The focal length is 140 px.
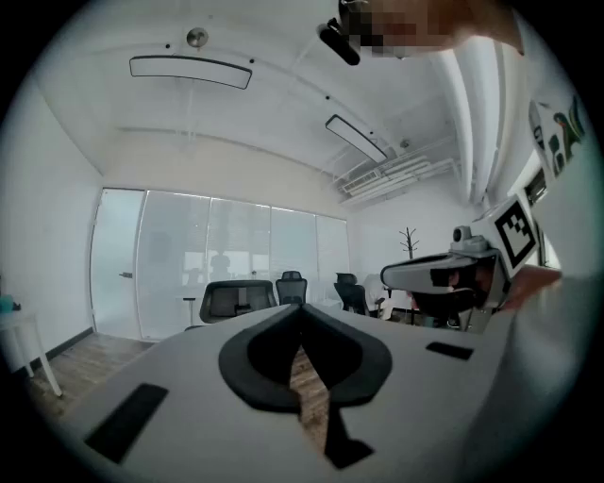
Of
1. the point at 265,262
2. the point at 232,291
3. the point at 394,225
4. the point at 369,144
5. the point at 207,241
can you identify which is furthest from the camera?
the point at 394,225

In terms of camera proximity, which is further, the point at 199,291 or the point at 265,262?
the point at 265,262

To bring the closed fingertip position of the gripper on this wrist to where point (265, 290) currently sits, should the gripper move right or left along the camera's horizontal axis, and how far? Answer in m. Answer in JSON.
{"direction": "left", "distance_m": 0.169}

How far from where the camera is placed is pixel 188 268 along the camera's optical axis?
1801 mm

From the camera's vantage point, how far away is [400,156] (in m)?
2.228

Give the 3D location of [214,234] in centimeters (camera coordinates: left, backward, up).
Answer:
(139.5, -209.3, 7.7)

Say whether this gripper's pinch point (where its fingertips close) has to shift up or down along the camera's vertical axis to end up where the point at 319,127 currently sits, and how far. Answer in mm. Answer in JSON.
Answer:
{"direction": "up", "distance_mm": 1963}

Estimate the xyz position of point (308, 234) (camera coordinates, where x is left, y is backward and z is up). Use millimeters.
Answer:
(-151, -3063, 104)

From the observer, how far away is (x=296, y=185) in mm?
3099

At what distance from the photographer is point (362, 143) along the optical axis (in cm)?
167.9

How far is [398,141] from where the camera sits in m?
2.030

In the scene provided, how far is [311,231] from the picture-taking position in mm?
3126

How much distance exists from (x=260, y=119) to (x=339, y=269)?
347.6 centimetres

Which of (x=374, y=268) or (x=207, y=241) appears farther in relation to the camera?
(x=374, y=268)

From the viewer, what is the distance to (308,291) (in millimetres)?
2823

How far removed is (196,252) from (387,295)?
11.026 feet

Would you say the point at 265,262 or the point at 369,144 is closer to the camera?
the point at 369,144

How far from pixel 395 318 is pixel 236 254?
10.479 feet

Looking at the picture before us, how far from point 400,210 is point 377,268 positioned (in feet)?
4.737

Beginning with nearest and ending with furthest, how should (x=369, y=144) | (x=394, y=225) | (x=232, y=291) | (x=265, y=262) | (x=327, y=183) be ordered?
1. (x=232, y=291)
2. (x=369, y=144)
3. (x=265, y=262)
4. (x=394, y=225)
5. (x=327, y=183)

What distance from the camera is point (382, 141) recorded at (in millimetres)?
2111

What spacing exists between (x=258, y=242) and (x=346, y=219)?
8.304 feet

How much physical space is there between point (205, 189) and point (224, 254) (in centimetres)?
115.9

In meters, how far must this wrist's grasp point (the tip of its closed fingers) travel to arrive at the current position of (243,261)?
2.395

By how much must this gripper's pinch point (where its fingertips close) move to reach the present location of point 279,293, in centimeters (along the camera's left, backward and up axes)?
(31.7, -186.2, -74.1)

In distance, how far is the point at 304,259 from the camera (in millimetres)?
2912

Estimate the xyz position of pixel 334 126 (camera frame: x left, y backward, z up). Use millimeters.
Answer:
(-404, -1435, 1362)
